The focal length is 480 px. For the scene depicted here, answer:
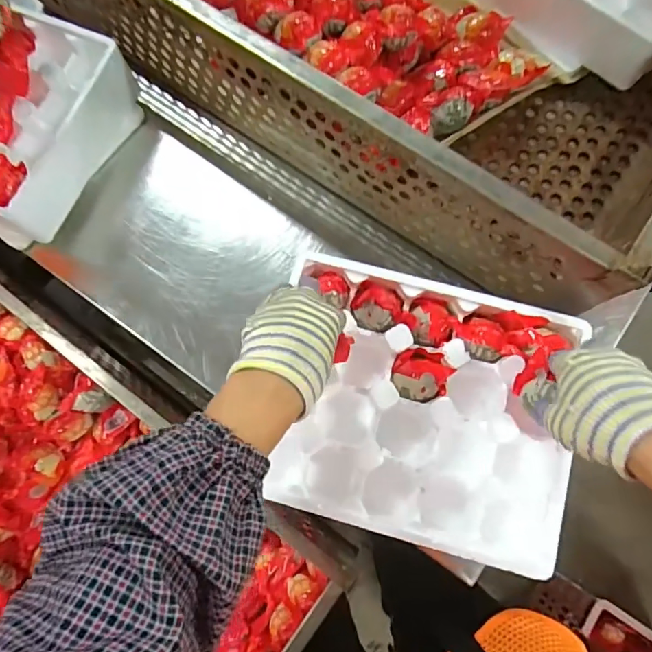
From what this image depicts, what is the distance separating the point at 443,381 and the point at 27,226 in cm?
47.3

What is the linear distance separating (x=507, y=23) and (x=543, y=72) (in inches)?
2.85

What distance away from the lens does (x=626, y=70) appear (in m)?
0.549

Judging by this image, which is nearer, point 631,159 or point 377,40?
point 377,40

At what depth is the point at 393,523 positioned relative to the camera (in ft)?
1.399

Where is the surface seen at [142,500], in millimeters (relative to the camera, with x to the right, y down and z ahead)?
(-97, 92, 253)

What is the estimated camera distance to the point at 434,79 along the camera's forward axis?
1.819 ft

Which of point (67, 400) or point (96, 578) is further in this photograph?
point (67, 400)

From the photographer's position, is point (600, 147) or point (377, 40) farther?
point (600, 147)

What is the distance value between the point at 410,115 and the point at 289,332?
34.4 centimetres

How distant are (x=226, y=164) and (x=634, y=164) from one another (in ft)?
1.624

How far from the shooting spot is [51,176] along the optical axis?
20.89 inches

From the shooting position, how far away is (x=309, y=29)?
0.529 metres

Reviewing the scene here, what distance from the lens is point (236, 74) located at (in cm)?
48.6

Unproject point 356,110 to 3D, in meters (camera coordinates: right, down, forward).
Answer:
(0.027, -0.191, 0.424)

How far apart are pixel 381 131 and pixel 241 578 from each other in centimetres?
36.1

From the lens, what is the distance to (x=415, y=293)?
1.536 ft

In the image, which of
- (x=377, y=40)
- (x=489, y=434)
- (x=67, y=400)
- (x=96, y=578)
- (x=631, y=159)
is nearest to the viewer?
(x=96, y=578)

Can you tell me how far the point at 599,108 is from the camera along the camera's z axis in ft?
1.954

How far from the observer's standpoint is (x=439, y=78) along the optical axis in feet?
1.816

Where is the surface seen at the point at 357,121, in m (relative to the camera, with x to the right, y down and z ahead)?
(0.029, -0.184, 0.431)

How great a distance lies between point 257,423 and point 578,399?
0.718ft

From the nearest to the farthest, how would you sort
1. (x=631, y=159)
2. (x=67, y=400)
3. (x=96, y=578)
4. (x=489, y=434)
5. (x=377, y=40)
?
1. (x=96, y=578)
2. (x=489, y=434)
3. (x=377, y=40)
4. (x=631, y=159)
5. (x=67, y=400)
